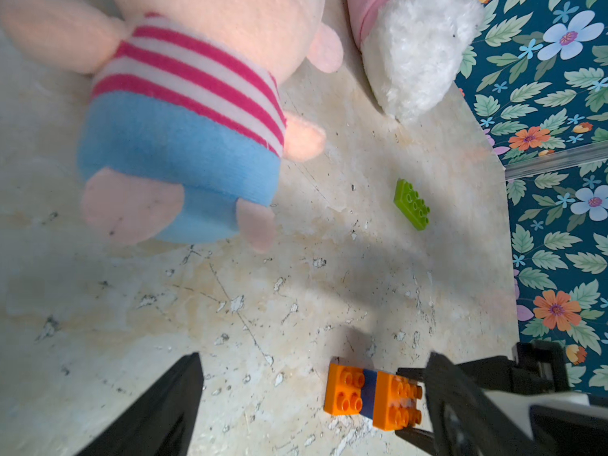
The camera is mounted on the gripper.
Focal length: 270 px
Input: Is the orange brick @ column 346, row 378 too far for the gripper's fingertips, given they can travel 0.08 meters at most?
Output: yes
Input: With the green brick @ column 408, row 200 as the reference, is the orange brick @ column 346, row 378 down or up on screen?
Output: down
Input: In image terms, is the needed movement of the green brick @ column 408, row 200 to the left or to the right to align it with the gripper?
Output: left
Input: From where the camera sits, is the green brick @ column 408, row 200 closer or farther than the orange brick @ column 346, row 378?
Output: farther
